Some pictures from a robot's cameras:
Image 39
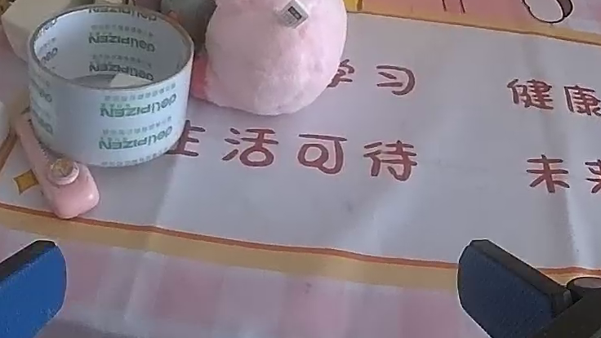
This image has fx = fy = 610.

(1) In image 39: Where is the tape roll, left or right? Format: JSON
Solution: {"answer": "left"}
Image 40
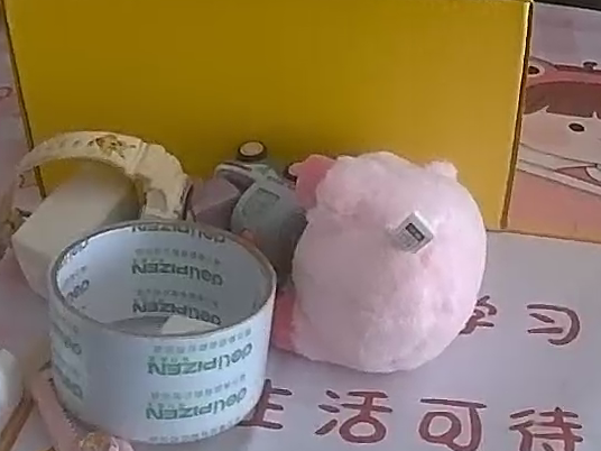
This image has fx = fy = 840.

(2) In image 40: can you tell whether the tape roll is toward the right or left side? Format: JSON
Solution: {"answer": "left"}
